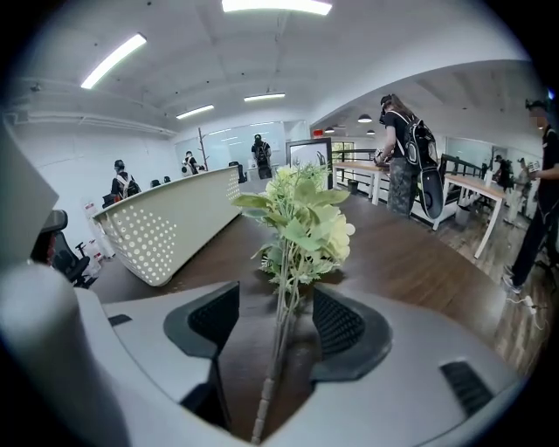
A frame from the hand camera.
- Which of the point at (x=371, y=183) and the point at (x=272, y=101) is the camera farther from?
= point at (x=272, y=101)
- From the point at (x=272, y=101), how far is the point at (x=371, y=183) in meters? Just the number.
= 4.21
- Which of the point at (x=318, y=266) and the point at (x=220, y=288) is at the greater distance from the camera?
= point at (x=318, y=266)
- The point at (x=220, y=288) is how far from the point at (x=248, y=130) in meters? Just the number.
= 5.30
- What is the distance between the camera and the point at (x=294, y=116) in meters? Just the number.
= 4.02
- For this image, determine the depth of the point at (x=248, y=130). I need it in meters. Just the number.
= 4.15
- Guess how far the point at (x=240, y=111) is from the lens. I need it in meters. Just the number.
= 3.80
